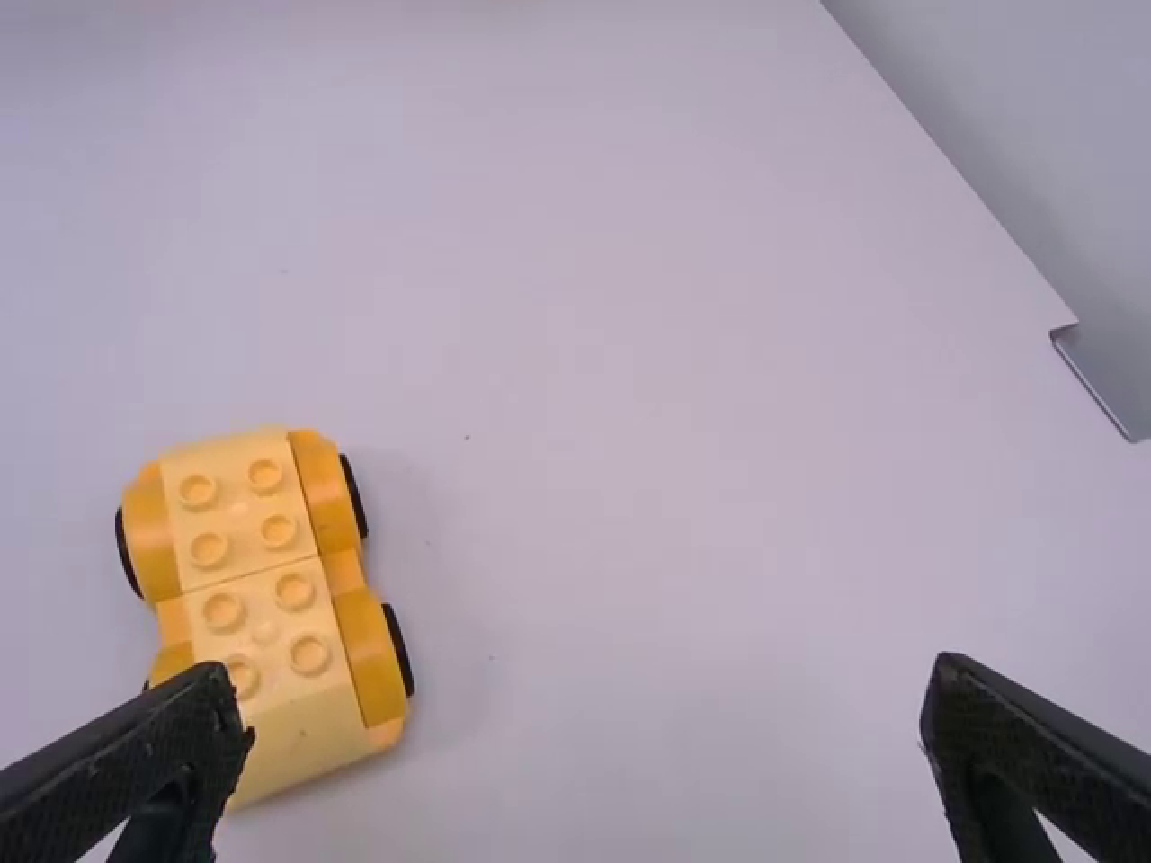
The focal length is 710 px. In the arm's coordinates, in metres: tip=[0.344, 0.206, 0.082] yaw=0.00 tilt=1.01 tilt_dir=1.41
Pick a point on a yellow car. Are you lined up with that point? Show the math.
Yellow car: at (241, 529)
Spot straight below the gripper: (479, 780)
Error right in the picture ≈ -0.067 m
Error up in the picture ≈ 0.052 m
Picture right, in the arm's axes = (cos(yaw), sin(yaw)) = (cos(0.00), sin(0.00)) = (1.000, 0.000)
Picture up, in the arm's axes = (-sin(yaw), cos(yaw)) = (0.000, 1.000)
Move = error right · picture right + error up · picture up = -0.067 · (1.000, 0.000) + 0.052 · (0.000, 1.000) = (-0.067, 0.052) m
New position = tip + move = (0.344, 0.206) + (-0.067, 0.052) = (0.277, 0.258) m
Length of the move = √((-0.067)² + 0.052²) = 0.085 m
Lined up (within 0.02 m)? 0.085 ≥ 0.02, so no
